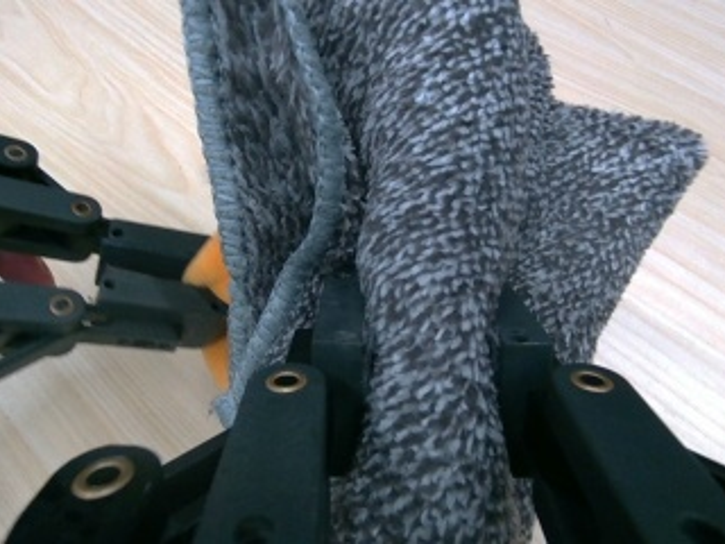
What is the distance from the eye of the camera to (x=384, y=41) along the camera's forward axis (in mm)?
87

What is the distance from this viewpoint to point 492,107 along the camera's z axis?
8.0cm

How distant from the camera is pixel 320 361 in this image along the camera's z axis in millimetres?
75

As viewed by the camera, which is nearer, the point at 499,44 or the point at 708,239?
the point at 499,44

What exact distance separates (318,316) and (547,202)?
5.6 centimetres

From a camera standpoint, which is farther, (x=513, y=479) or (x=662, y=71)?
(x=662, y=71)

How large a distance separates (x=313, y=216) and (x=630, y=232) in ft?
0.22

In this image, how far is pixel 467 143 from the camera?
0.08 m

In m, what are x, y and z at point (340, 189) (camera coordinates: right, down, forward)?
(-0.004, -0.015, 0.091)

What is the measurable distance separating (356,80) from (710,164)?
0.26 m

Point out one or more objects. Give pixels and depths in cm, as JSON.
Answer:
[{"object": "grey terry towel", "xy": [433, 171], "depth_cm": 7.9}]

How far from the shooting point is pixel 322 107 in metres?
0.09

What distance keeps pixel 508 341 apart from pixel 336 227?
3.8cm

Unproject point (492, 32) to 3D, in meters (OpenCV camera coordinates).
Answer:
(0.022, -0.040, 0.081)

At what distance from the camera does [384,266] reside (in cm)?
7.9

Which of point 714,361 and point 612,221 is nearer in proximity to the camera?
point 612,221

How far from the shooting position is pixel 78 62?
0.32m

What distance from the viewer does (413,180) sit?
0.08m
